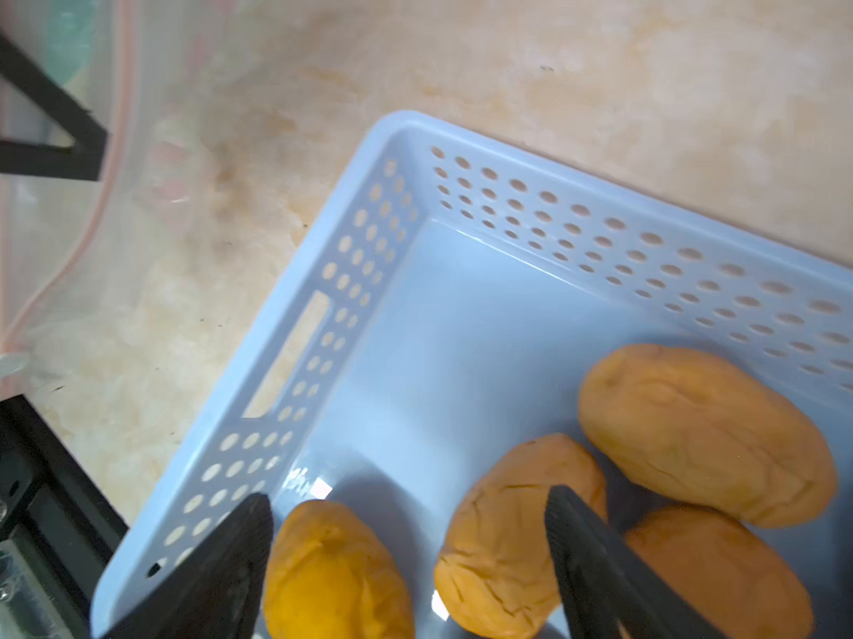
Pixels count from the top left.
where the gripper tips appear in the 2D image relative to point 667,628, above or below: Above
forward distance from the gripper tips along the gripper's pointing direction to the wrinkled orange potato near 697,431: 4 cm
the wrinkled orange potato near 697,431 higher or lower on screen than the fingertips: Higher
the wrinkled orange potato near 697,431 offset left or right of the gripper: Right 11 cm
